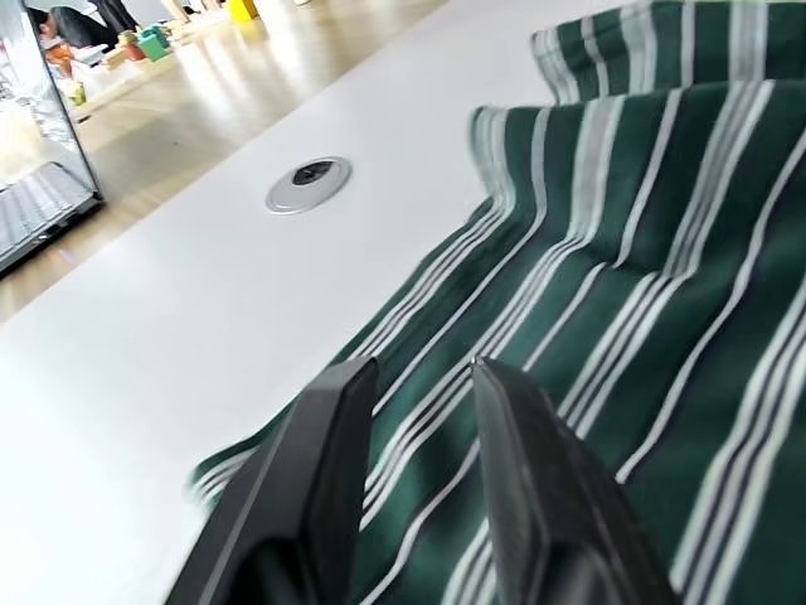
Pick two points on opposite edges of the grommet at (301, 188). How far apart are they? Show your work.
Actual span ≈ 6.1 cm
Edge pixels: (265, 206), (350, 166)
Span in pixels = sqrt((350 - 265)^2 + (206 - 166)^2) = 94 px
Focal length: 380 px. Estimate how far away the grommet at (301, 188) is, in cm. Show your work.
Depth = focal length * actual span / span in pixels = 380 * 6.1 / 94 = 24.7 cm
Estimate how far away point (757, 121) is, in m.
0.117
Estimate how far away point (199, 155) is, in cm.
35.6
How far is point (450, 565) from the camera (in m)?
0.098
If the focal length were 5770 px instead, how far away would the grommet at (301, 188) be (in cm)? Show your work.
Depth = focal length * actual span / span in pixels = 5770 * 6.1 / 94 = 374.4 cm
